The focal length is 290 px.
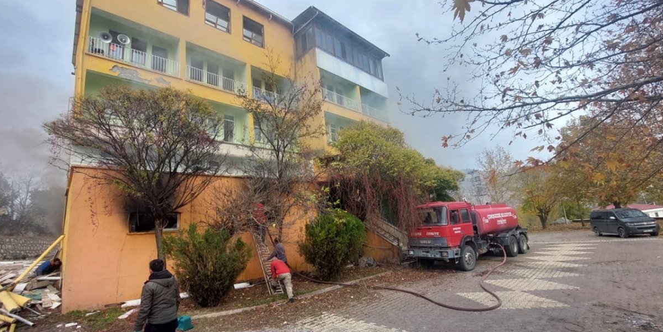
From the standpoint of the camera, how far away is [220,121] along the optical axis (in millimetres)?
8943

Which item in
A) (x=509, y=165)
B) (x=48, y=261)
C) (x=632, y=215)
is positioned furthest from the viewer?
(x=509, y=165)

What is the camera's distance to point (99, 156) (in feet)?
25.7

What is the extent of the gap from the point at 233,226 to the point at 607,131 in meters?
8.60

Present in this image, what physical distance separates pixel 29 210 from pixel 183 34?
2032 cm

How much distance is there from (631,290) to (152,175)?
39.7 ft

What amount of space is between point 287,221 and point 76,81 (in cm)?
894

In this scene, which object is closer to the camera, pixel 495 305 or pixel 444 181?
pixel 495 305

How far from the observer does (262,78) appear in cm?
1531

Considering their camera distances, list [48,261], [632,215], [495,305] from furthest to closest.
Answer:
1. [632,215]
2. [48,261]
3. [495,305]

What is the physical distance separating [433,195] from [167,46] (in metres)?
15.6

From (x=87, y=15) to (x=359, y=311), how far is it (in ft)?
45.2

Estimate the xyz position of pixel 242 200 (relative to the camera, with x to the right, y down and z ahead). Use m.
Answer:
(-2.69, 1.04, 8.72)

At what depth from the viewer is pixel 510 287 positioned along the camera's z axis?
742cm

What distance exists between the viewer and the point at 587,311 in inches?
209

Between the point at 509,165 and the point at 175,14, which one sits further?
the point at 509,165

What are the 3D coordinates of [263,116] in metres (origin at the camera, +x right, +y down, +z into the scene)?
(-2.26, -1.65, 9.70)

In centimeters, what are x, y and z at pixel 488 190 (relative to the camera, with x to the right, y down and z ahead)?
(1431, 221, 2549)

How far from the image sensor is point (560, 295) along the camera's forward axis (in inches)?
256

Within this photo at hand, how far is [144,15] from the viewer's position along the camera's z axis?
41.0ft

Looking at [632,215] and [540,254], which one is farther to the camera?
[632,215]

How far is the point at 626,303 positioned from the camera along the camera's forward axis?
5580mm

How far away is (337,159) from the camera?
1213 cm
